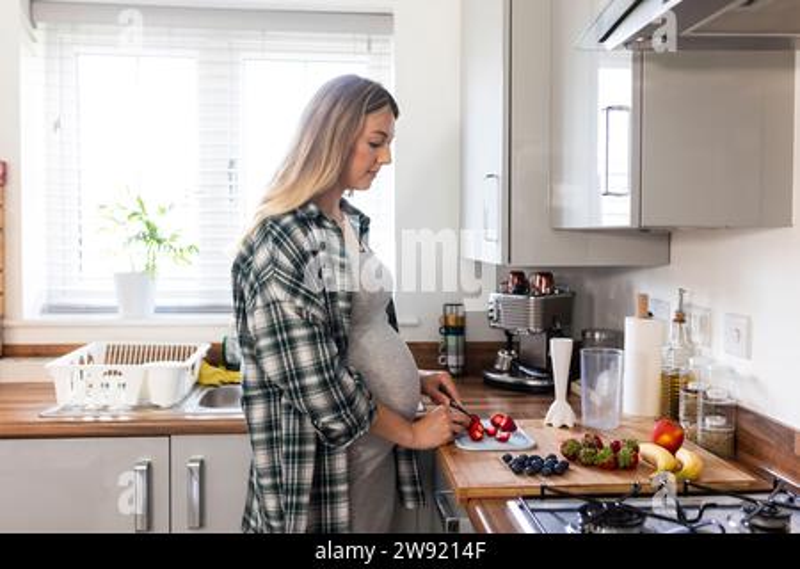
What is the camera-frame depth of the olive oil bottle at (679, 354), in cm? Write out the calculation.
Edge pixels: (685, 290), (668, 418)
Real size across the line of sight ≈ 30.0 cm
Size in pixels = √((685 − 668)² + (418 − 290)²) = 129 px
Focal length ≈ 800 px
Distance from the camera = focal length × real size / size in pixels = 800 × 30.0 / 129 = 186.0 cm
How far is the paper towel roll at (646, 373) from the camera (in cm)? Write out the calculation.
Edge pixels: (644, 317), (642, 418)
Real size across the line of sight ≈ 23.9 cm
Size in pixels = √((644 − 642)² + (418 − 317)²) = 101 px
Distance from the camera = focal length × real size / size in pixels = 800 × 23.9 / 101 = 189.3 cm
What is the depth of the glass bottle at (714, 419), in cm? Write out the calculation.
Edge pixels: (717, 389), (715, 454)
Real size across the line of sight ≈ 13.5 cm
Size in pixels = √((717 − 715)² + (454 − 389)²) = 65 px
Distance from the camera = focal length × real size / size in pixels = 800 × 13.5 / 65 = 166.2 cm
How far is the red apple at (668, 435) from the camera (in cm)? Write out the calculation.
Edge pixels: (654, 426), (683, 442)
Real size across the line of sight ≈ 6.5 cm
Size in pixels = √((683 − 654)² + (442 − 426)²) = 33 px
Distance from the camera = focal length × real size / size in pixels = 800 × 6.5 / 33 = 157.6 cm
